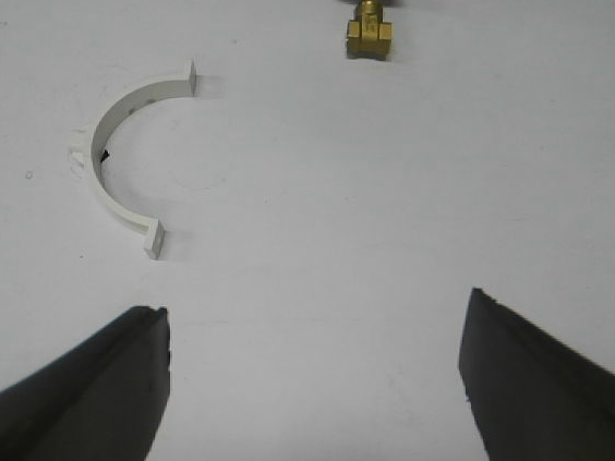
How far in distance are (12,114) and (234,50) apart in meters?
0.169

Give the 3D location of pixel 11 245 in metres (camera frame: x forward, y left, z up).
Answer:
(0.355, 0.193, -0.010)

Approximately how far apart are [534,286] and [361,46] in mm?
218

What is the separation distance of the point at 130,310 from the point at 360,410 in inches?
9.54

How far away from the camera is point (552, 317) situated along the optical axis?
349mm

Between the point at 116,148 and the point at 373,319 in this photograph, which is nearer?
the point at 373,319

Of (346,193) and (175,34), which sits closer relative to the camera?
(346,193)

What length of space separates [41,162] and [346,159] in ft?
0.703

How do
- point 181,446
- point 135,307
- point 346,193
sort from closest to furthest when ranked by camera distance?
1. point 135,307
2. point 181,446
3. point 346,193

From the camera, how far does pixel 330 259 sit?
0.360 m

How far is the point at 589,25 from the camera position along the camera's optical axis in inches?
17.59

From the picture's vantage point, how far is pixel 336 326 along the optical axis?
34.3 cm

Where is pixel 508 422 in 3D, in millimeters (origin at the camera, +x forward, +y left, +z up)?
(97, -36, -34)

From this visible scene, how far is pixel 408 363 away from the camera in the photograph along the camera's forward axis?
336 mm

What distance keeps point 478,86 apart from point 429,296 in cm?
17.9

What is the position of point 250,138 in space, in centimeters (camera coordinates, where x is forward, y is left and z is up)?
(39.2, 4.2, 6.7)

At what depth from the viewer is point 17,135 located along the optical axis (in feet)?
1.266

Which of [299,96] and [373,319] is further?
[299,96]

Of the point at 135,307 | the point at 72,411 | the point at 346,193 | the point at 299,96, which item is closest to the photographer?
the point at 72,411

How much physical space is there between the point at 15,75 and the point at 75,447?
40.3 centimetres

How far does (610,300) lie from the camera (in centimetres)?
35.5

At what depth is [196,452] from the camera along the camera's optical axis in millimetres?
313

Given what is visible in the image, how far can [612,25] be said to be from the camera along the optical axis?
44.8 centimetres
